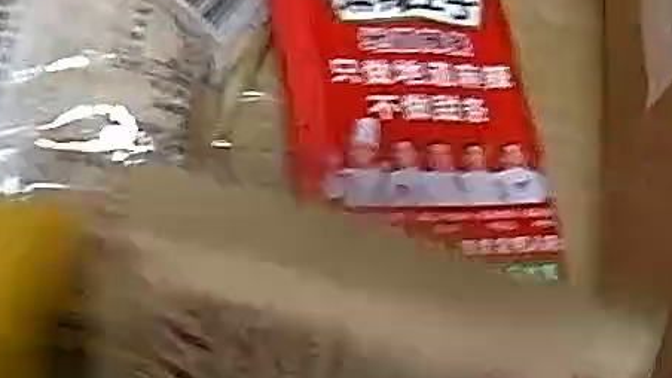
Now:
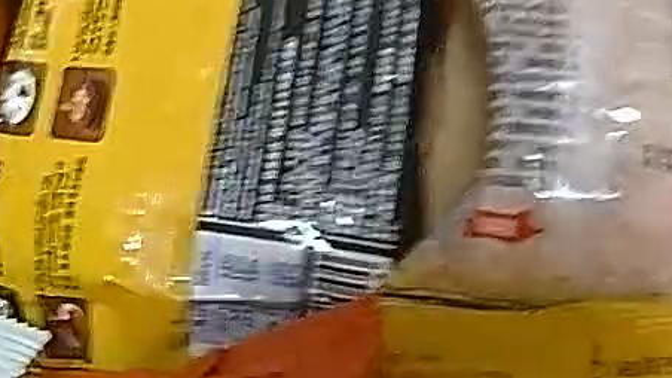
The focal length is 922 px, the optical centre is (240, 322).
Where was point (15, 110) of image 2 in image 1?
out of view
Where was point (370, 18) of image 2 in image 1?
out of view
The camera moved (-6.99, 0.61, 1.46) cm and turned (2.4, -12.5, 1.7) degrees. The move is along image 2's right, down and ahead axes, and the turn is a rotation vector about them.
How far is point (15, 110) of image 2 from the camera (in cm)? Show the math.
Same point in image 1: out of view, so can't triangulate
Depth by eye ≈ 20.0 cm
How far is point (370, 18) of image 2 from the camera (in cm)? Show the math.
Same point in image 1: out of view, so can't triangulate
Depth by eye ≈ 18.9 cm
